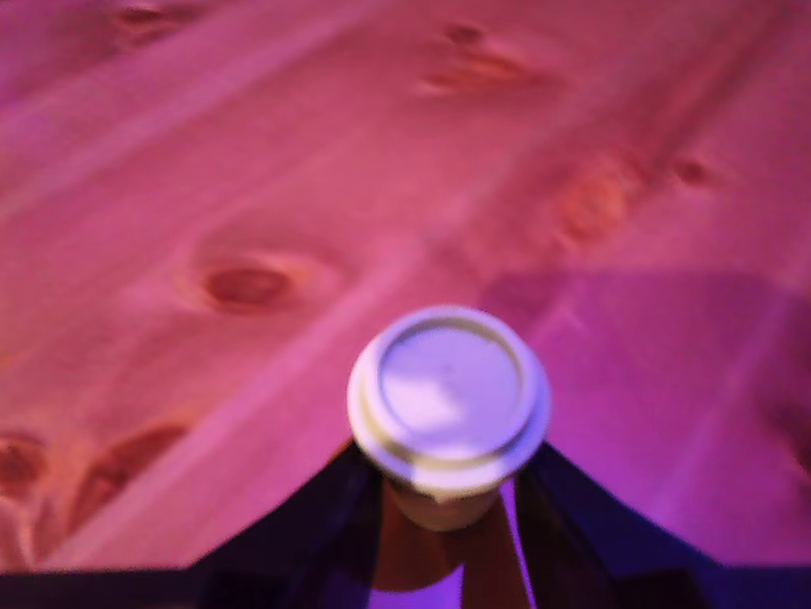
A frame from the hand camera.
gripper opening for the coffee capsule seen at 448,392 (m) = 0.033
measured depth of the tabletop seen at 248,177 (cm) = 19.9
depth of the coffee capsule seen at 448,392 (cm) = 11.0
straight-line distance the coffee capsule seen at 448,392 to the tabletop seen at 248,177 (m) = 0.119
